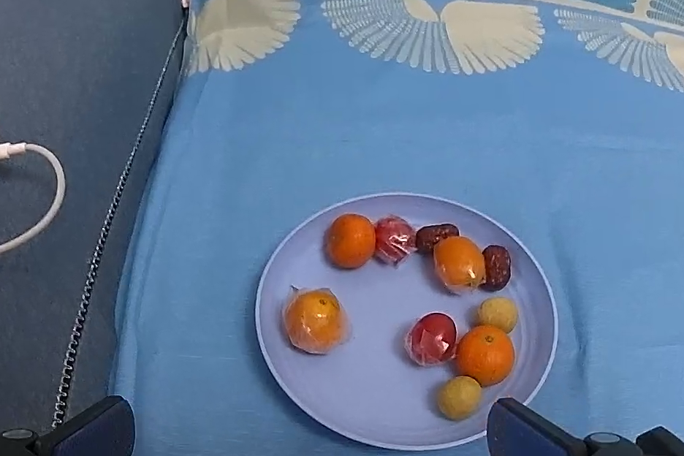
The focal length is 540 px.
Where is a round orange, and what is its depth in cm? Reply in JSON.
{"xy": [486, 354], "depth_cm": 32.2}
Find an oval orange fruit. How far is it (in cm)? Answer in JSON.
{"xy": [458, 259], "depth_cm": 36.6}
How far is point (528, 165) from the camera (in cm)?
46.4
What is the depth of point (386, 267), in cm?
39.5
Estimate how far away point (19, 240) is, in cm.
24.1
